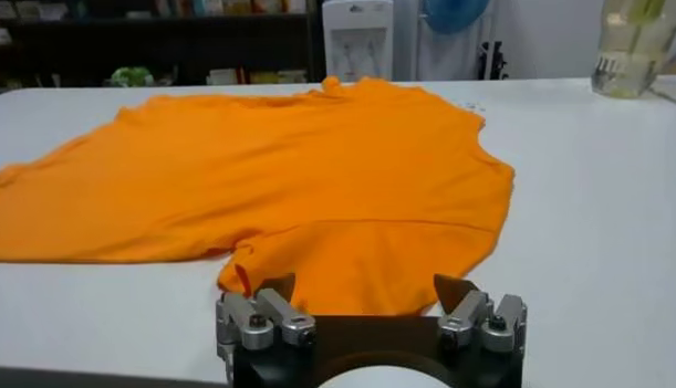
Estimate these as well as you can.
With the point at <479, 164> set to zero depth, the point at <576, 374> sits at -0.19 m.
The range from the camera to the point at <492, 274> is 0.24 m.
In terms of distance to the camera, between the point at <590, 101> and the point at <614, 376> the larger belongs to the point at <590, 101>.
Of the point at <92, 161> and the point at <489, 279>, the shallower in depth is the point at <489, 279>.
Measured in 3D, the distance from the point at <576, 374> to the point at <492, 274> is 0.07 m.
